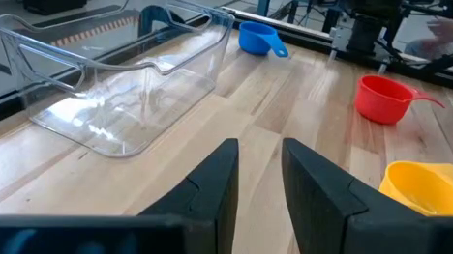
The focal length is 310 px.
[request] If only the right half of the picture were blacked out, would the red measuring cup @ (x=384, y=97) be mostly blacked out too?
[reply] yes
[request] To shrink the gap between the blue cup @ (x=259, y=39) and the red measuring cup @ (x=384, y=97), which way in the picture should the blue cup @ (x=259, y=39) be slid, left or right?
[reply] right
